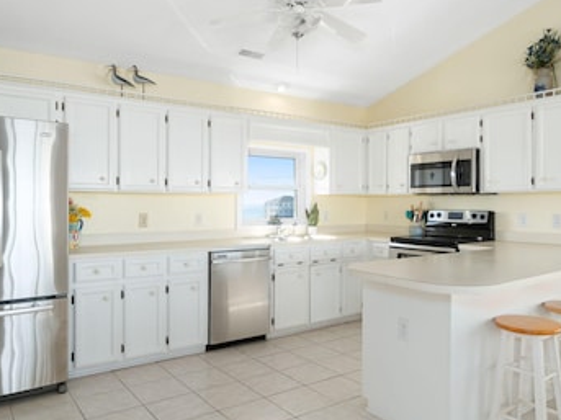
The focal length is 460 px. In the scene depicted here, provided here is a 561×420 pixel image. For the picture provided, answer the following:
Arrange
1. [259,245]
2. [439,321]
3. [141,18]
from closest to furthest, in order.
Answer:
1. [439,321]
2. [141,18]
3. [259,245]

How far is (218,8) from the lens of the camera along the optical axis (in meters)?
3.73

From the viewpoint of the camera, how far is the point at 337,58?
481cm

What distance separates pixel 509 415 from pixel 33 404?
3.10m

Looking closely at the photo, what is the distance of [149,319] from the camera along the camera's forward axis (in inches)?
151

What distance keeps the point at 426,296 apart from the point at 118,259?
2.39 m

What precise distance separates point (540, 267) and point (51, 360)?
3.31 metres

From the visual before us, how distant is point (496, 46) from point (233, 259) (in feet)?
11.2

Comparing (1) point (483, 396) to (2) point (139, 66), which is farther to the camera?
(2) point (139, 66)

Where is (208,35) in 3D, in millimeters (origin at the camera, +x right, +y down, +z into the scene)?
(-635, -1559, 4064)

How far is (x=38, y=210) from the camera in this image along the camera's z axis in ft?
10.4

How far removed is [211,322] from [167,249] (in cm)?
79

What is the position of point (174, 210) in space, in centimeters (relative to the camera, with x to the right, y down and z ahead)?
(-105, 0, 455)

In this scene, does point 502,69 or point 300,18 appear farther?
point 502,69

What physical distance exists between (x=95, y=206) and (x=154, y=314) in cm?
111

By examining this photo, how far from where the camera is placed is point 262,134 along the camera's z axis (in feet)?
16.1

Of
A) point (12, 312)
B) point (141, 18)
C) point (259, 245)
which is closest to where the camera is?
point (12, 312)

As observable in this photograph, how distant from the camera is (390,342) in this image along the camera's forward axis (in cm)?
277

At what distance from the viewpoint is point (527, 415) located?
9.38ft

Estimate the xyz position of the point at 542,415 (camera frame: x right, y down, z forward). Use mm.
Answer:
(1375, 1080, 2363)

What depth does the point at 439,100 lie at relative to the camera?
520cm

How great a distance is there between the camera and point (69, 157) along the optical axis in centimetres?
359

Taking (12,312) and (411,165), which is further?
(411,165)
